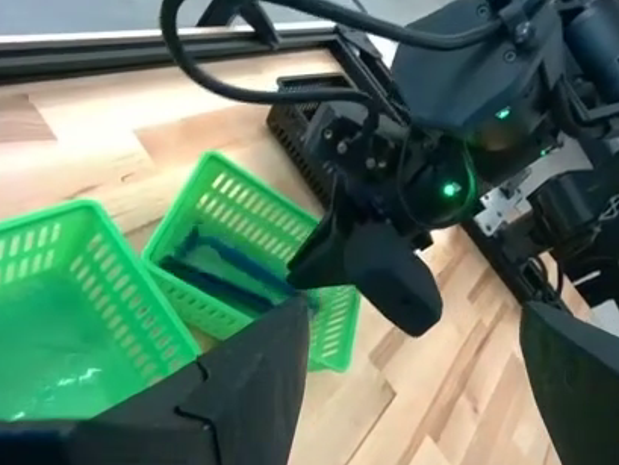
Estimate the camera's range to the point at <551, 409>. (Unit: inches) No need to be exact. Don't use digits.
Three inches.
What's the distance to the point at <68, 262> from the camera position, in inches? No need to be exact. Don't use digits.
Twelve inches.
I'd like the distance from the camera to the point at <492, 141>. (Unit: inches) No need to be exact. Don't use digits.
Ten inches.
For the point at <354, 159> and the point at <251, 38>, which is farther from the camera?
The point at <251, 38>.
is the point at <295, 380> further away than 5 inches from cam
No.
Tell me if the point at <235, 258> is nearer to the camera than 20 inches.
Yes.
Give the 3D distance separating the point at <354, 159> and the point at <295, 380>. (Unit: inches) No need to be exact. Don't use digits.
Eight inches.
